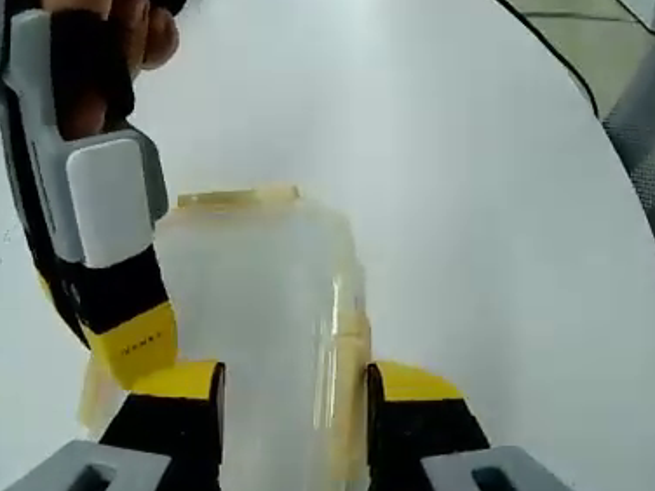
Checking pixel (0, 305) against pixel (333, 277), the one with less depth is pixel (333, 277).
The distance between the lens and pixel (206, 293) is 230 mm.
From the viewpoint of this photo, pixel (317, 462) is 171 mm away.
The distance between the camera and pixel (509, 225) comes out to 212 mm.
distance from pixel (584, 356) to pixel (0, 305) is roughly 478 mm
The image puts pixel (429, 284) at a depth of 207 mm.
